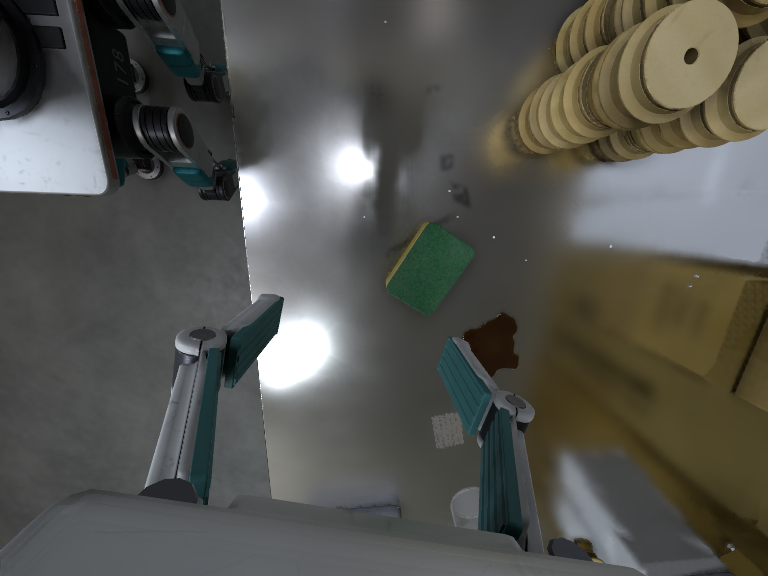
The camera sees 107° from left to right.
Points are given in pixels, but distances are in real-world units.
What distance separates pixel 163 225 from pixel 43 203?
40.5 centimetres

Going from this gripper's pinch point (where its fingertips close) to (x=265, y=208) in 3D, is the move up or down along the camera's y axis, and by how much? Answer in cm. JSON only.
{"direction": "up", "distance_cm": 12.4}

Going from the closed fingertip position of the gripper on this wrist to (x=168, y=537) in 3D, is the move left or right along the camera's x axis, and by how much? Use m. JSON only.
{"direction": "left", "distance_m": 0.016}

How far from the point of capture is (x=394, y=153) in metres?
0.319

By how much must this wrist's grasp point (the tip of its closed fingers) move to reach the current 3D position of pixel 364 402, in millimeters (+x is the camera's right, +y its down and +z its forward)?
(-16, 130, 239)

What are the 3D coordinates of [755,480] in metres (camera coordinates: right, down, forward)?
(0.624, 0.323, 0.481)

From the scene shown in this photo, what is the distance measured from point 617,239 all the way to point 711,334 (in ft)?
0.697

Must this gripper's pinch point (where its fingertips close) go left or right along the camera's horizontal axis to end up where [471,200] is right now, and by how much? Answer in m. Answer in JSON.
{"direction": "right", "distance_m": 0.115}

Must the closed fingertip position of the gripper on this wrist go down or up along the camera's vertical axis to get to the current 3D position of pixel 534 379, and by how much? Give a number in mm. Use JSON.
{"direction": "down", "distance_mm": 98}

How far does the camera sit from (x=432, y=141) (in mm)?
318

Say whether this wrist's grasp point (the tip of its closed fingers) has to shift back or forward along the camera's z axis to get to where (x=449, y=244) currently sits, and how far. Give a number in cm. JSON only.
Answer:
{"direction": "forward", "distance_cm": 14.9}

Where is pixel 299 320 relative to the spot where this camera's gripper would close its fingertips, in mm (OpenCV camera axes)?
(-97, 9, 200)

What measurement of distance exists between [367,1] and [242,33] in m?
0.127

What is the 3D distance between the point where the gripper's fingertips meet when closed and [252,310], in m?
0.064

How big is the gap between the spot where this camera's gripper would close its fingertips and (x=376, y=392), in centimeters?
26.1

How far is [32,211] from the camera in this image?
1022 mm

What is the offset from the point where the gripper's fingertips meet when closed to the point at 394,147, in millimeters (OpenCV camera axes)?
(23, -188, 149)

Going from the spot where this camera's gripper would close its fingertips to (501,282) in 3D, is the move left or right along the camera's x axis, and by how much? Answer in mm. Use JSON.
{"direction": "right", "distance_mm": 162}

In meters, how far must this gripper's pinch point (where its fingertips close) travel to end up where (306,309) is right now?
0.215

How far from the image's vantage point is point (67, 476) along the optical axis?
52.95 inches
